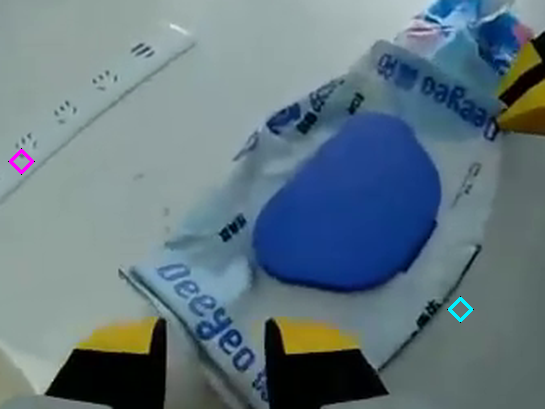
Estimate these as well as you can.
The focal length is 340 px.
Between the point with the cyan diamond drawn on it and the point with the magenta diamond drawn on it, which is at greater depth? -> The point with the magenta diamond drawn on it is more distant.
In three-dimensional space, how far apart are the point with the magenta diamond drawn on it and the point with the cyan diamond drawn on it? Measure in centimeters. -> That's roughly 32.4 centimetres.
